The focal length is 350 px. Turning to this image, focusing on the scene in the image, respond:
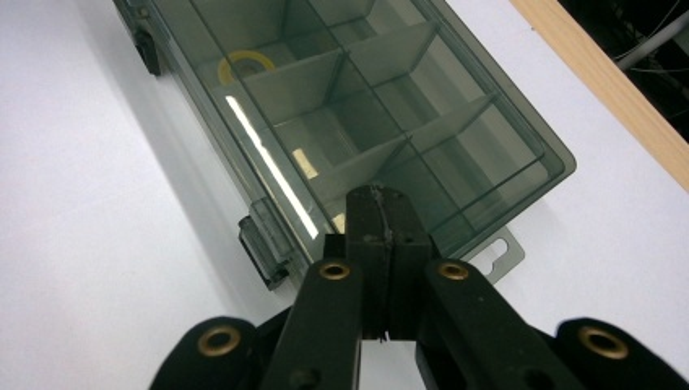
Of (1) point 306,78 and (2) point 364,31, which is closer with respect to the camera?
(1) point 306,78

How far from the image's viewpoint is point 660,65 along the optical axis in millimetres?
1331

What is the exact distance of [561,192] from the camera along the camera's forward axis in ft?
0.699

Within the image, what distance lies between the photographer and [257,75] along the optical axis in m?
0.138

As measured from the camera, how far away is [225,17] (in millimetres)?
166

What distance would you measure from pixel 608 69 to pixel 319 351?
0.390 m

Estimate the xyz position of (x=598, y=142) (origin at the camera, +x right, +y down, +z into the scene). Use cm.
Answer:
(17.5, -3.6, 24.0)

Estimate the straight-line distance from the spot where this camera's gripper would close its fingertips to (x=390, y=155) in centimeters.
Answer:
4.3

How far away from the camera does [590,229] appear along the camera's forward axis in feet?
0.681

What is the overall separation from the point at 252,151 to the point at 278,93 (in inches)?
1.77

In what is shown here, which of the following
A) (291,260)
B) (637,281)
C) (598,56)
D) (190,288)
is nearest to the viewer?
(291,260)

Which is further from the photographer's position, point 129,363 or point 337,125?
point 337,125

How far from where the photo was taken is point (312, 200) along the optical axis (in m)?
0.123

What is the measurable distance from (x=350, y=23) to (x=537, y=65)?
14.3cm

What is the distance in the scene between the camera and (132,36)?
151 millimetres

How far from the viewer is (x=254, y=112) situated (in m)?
0.130

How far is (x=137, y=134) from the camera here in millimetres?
159

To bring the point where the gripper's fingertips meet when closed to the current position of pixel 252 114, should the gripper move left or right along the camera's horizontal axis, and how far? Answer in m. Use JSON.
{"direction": "left", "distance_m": 0.042}

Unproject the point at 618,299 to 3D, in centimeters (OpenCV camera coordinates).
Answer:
(15.1, 5.8, 19.3)

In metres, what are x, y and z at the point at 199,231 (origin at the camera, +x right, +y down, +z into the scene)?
(-0.061, 0.016, 0.149)

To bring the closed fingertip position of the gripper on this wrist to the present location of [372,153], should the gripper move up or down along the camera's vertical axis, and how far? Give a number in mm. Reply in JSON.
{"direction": "up", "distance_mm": 21}

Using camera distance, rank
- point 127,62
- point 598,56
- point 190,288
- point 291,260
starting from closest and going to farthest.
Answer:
point 291,260, point 190,288, point 127,62, point 598,56

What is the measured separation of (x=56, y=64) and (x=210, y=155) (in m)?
0.082

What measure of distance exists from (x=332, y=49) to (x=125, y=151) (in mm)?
103

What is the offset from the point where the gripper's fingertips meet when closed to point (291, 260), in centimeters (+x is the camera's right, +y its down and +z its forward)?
(-2.6, 1.6, 0.7)

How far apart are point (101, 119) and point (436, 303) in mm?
165

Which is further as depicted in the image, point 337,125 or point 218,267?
point 337,125
